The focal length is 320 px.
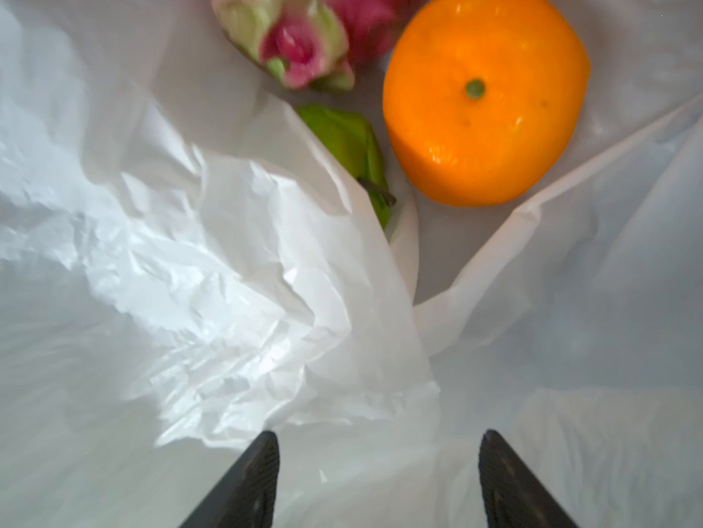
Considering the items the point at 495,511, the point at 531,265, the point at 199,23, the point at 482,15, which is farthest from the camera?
the point at 531,265

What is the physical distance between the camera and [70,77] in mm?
81

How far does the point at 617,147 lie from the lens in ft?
0.420

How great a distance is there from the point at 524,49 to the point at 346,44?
0.200 ft

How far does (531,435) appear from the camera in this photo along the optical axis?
15.6 centimetres

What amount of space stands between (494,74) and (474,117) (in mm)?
14

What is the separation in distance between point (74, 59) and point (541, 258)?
174 mm

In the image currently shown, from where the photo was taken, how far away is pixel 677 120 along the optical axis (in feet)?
0.395

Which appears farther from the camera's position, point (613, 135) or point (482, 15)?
point (613, 135)

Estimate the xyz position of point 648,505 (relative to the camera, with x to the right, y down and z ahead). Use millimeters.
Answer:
(141, 107, 140)

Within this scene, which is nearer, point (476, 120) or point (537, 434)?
point (476, 120)

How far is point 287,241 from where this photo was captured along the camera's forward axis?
0.292 feet

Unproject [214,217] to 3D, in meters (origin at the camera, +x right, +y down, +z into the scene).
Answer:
(-0.034, -0.011, 0.085)

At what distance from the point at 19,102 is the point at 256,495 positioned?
0.102 m

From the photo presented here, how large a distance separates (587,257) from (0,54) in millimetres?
199

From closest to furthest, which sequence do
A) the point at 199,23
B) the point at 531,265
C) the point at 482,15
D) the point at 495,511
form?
the point at 495,511
the point at 482,15
the point at 199,23
the point at 531,265

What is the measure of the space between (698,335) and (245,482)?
0.596ft

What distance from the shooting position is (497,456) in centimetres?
7.8

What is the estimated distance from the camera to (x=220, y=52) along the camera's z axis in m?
0.132

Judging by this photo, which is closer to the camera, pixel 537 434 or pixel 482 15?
pixel 482 15

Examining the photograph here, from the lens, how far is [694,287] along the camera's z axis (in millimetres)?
124

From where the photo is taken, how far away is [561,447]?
15.2 centimetres

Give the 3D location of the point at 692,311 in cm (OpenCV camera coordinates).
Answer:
(14.7, 1.9, 12.5)
